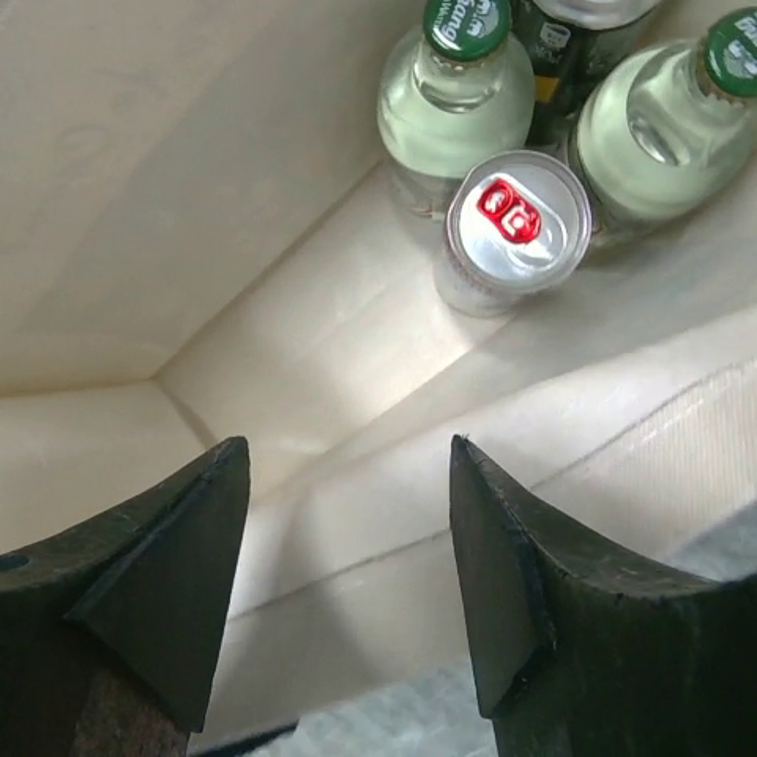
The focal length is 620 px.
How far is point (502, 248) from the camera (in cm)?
22.5
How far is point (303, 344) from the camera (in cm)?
36.4
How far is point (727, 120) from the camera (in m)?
0.199
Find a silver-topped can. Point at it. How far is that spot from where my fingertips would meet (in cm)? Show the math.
Where the fingertips would meet: pixel (346, 452), depth ≈ 14.9 cm
Silver-topped can: pixel (519, 213), depth ≈ 22.3 cm
Forward = object depth - fingertip depth = 22.3 - 14.9 = 7.4 cm
Right of the fingertips ≈ 6.0 cm
Down from the fingertips ≈ -7.7 cm
Straight-line distance = sqrt(forward^2 + right^2 + down^2) = sqrt(7.4^2 + 6.0^2 + (-7.7)^2) = 12.2 cm
